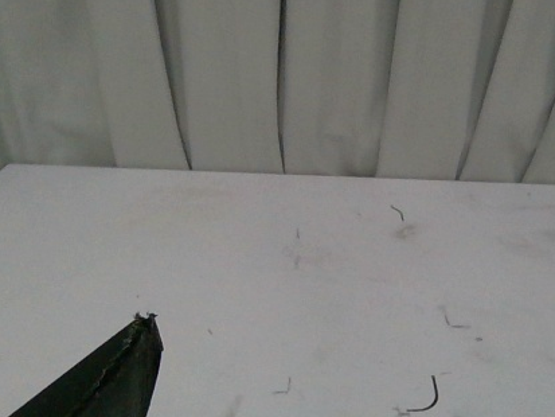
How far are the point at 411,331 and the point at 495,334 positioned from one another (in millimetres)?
73

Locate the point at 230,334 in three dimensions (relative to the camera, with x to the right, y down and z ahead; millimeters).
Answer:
(-39, 106, 458)

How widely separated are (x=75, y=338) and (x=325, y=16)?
1.294 feet

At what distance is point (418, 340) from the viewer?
0.45 metres

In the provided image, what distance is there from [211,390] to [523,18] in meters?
0.48

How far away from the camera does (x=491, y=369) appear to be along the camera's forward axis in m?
0.42

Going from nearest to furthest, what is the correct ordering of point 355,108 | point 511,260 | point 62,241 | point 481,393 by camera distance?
point 481,393, point 511,260, point 62,241, point 355,108

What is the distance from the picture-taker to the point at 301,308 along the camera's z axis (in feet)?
1.59

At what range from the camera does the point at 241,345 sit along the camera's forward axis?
1.465 ft

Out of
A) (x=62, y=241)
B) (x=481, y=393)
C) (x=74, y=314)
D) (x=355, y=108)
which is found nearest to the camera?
(x=481, y=393)

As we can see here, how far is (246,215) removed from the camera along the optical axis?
61.9cm

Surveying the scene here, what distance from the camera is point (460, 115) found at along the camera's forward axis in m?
0.62

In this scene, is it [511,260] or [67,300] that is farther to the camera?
[511,260]

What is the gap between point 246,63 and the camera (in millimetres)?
605

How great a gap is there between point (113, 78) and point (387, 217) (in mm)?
352

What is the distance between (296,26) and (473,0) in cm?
18.6

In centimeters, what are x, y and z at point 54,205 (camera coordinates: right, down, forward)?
(-25.8, -0.4, 64.4)

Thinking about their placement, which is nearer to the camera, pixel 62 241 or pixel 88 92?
pixel 62 241

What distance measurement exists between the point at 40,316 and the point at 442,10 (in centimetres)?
48.4

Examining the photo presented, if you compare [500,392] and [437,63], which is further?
[437,63]

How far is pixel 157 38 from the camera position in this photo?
1.952 feet

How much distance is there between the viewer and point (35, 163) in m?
0.74

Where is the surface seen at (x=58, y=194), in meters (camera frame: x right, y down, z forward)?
(-0.262, -0.017, 0.666)
